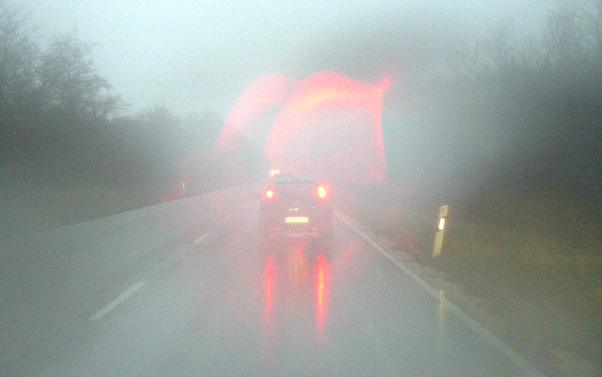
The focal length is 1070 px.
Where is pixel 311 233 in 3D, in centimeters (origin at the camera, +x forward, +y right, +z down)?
(2301, 27, 104)

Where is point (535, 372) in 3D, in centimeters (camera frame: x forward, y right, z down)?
(831, 183, 144)

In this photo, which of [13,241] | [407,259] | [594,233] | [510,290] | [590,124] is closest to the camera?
[510,290]

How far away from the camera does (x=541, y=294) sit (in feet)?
42.2

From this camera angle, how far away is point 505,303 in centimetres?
1263

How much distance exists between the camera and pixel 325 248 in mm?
22948

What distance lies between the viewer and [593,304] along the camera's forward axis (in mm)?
11929

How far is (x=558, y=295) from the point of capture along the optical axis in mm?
12668

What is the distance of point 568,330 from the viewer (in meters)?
10.2

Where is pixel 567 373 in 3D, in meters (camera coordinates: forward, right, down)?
(8.43, 2.11, 1.47)

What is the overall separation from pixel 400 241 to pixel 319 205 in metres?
4.35

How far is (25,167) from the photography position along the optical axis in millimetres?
40349

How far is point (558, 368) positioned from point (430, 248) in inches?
401

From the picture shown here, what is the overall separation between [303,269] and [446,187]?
5271 mm

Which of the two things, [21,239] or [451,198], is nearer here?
[451,198]

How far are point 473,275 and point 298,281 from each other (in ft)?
25.5

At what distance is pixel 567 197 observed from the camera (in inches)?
1072

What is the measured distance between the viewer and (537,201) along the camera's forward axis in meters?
29.1

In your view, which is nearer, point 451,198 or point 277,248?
point 451,198

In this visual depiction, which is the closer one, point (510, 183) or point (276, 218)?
point (276, 218)

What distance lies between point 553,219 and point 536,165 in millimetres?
2556

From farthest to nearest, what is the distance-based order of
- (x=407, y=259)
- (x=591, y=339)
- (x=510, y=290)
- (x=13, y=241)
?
(x=13, y=241)
(x=407, y=259)
(x=510, y=290)
(x=591, y=339)

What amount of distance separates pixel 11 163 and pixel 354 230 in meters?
18.6
